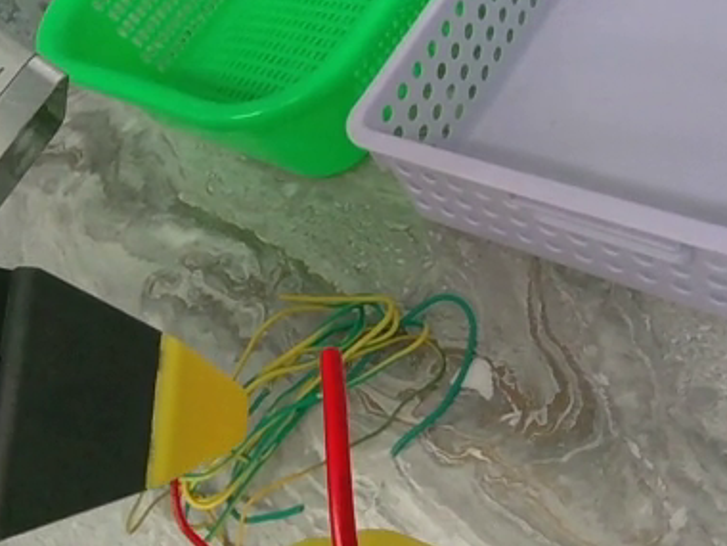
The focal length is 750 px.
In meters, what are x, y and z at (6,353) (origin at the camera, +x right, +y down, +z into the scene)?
(-0.075, 0.017, 0.154)

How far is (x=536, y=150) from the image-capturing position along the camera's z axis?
0.41 metres

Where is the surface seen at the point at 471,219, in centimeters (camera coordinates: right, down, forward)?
(5.4, -2.7, 37.6)

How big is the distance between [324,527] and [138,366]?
199 mm

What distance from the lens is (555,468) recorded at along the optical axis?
318mm

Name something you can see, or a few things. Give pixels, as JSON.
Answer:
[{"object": "red wire", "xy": [335, 464]}, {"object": "purple basket", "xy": [647, 244]}]

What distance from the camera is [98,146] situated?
1.847ft

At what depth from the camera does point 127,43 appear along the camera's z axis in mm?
529

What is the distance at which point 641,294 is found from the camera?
34.6 centimetres

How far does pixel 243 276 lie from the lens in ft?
1.44

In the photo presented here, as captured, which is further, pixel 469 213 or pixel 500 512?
pixel 469 213

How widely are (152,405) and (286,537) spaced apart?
198 millimetres

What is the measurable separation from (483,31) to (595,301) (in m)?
0.16

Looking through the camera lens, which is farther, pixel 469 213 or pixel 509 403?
pixel 469 213

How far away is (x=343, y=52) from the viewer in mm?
359

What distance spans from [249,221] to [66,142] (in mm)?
215

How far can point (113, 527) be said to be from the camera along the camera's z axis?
379 mm

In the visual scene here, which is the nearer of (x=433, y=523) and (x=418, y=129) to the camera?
(x=433, y=523)
